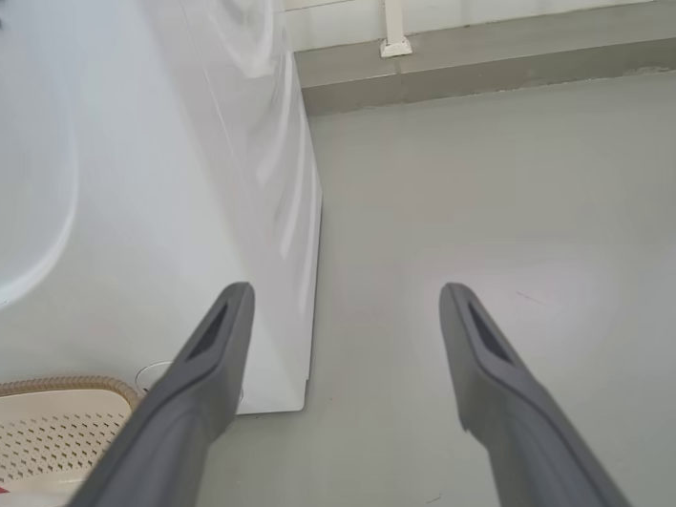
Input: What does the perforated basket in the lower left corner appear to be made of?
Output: It appears to be made of plastic.
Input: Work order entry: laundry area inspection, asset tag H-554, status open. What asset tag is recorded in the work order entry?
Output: H-554
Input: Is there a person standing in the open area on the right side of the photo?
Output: No, there is not.
Input: Find the depth of the washing machine at (150, 163). Give it in inches. Roughly is fine. Leave out the unit.
Output: 12
Input: Compute the depth of the floor at (628, 212) in camera coordinates. Give it in inches. Roughly is fine. Leave out the unit.
Output: 29
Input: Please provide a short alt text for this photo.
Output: A gripper's two grey fingers extend over a smooth grey floor beside a large white appliance.
Input: distance from camera to the point at (367, 90) in inches? Roughly is fine. Leave out the unit.
Output: 43
